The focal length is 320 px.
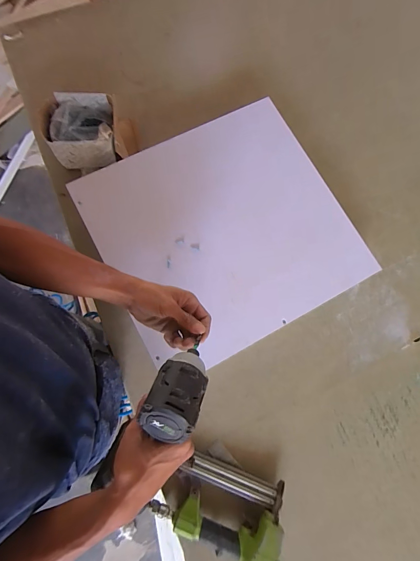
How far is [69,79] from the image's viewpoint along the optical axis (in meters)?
0.81

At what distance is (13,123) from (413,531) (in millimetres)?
2050

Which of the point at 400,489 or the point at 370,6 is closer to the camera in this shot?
the point at 400,489

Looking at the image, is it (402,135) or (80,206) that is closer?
(80,206)

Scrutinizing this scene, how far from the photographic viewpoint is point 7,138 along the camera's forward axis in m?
1.54

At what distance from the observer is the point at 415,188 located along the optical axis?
762 mm

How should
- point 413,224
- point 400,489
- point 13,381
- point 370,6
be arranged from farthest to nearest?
1. point 370,6
2. point 413,224
3. point 400,489
4. point 13,381

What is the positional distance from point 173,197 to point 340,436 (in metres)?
0.60

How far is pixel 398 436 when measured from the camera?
2.160 ft

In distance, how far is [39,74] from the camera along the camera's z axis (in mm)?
795

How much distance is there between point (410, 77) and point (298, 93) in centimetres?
28.4

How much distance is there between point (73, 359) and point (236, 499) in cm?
42.5

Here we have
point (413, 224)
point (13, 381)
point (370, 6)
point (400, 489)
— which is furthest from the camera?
point (370, 6)

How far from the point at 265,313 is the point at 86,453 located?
1.292ft

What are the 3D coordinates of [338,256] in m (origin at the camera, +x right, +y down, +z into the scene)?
(0.265, -0.050, 0.652)

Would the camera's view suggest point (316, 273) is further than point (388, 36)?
No

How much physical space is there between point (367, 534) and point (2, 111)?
2066 millimetres

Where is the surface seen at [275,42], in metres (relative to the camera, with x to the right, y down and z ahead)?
(0.179, -0.649, 0.865)

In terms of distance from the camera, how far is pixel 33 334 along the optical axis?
1.194ft

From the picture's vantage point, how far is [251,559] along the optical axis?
1.778 ft

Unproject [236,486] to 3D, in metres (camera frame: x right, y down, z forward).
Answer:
(0.050, 0.386, 0.593)

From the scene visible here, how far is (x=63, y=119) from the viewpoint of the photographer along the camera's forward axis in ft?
2.24

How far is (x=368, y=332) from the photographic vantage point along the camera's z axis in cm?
69.8
